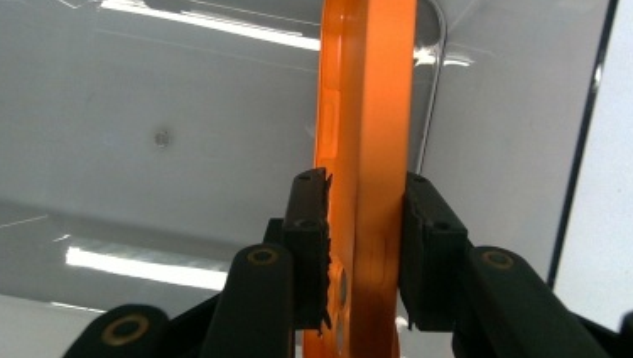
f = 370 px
Relative to the camera, the bin floor at (174, 105) sits at a depth of 15.9 cm.
The spot at pixel (451, 232) sits 7.1 cm from the camera.
distance from the bin floor at (174, 105) to the spot at pixel (405, 22) is roughly 11.7 cm
The image puts the spot at pixel (473, 100) at a depth of 15.7 cm.
The estimated depth of the spot at pixel (183, 100) from the camera is 15.9 cm.
Between the spot at pixel (405, 22) and the spot at pixel (70, 54), the lens is nearest to the spot at pixel (405, 22).
Looking through the camera, the spot at pixel (458, 2) is about 15.3 cm away.
